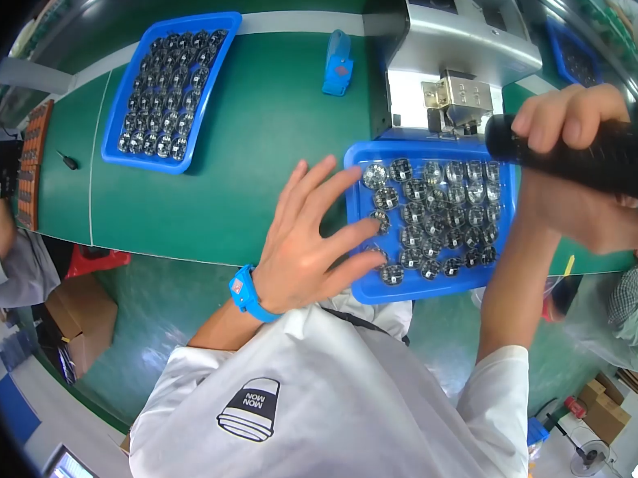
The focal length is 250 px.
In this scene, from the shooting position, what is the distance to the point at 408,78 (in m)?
0.165

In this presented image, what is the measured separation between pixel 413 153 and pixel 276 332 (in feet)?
0.868

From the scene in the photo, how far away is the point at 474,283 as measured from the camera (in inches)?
10.69

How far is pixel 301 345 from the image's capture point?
11.28 inches

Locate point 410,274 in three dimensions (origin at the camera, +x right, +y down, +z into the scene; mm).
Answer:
(104, 41, 269)

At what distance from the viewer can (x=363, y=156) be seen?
239 mm

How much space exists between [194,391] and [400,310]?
399 mm

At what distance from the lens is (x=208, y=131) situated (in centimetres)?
24.7

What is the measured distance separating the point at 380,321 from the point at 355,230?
0.926 feet

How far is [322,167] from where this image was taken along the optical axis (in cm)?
21.1

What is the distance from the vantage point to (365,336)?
350 mm

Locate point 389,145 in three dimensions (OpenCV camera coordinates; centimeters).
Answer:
(7.1, -9.5, 23.4)

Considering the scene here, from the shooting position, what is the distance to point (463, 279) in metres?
0.269

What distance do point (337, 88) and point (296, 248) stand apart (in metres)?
0.175

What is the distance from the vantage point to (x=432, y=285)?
27.0cm

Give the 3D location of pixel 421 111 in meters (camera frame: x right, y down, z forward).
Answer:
(0.081, -0.105, 0.172)
